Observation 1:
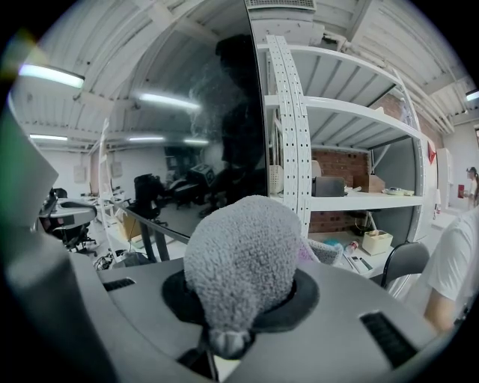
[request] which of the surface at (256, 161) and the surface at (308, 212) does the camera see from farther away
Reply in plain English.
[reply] The surface at (308, 212), I'd say.
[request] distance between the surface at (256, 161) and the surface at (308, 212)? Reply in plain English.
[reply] My estimate is 38.9 cm.
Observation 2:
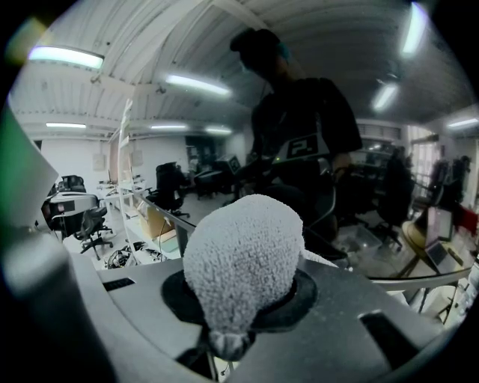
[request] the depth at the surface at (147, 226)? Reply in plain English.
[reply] Looks like 71.7 cm.
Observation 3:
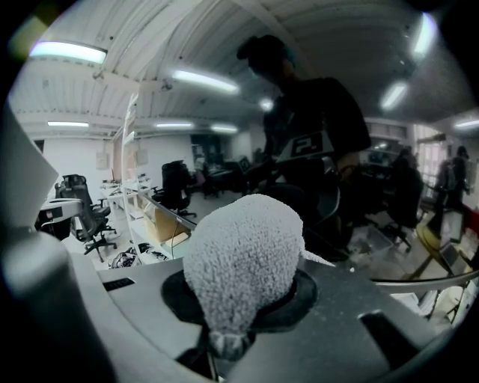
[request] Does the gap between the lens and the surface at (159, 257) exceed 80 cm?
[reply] Yep.
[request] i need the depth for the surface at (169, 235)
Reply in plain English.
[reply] Somewhere near 73.3 cm.
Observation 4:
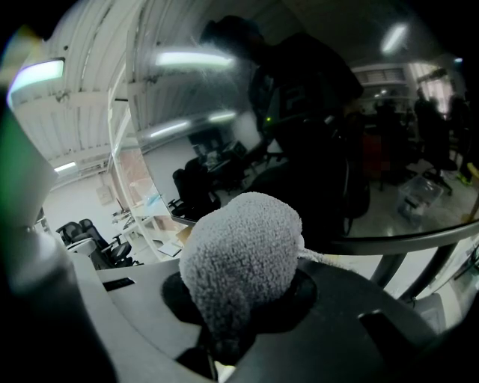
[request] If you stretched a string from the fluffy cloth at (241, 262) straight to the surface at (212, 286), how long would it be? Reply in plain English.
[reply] My estimate is 2.0 cm.
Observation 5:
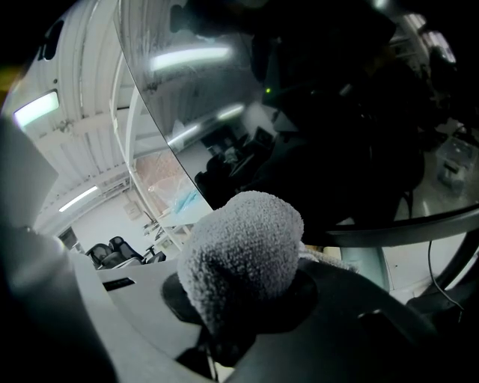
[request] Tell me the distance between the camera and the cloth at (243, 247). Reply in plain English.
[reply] The cloth at (243, 247) sits about 5.0 cm away.
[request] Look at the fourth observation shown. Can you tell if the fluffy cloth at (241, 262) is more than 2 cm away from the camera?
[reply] Yep.
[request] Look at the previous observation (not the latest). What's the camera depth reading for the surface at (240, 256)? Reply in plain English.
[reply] Roughly 4.8 cm from the viewpoint.
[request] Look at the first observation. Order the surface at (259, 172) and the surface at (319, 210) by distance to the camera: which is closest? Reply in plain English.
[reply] The surface at (259, 172) is closest.
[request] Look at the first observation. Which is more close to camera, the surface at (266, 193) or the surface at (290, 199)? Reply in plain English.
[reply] The surface at (266, 193) is closer.
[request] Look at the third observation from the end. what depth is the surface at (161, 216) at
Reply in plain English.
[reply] It's 67.2 cm away.
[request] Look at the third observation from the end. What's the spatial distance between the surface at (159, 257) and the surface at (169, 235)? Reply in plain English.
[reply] They're about 58.8 cm apart.
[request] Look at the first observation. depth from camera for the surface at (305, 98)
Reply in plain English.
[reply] Roughly 35.0 cm.
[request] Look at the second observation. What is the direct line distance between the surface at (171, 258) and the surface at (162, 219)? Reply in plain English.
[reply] About 34.0 cm.
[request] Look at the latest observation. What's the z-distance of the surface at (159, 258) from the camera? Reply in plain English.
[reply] It's about 133.2 cm away.
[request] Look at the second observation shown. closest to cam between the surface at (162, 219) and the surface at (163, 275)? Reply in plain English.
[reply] It's the surface at (163, 275).
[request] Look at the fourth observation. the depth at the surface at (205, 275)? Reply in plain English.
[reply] The depth is 4.7 cm.
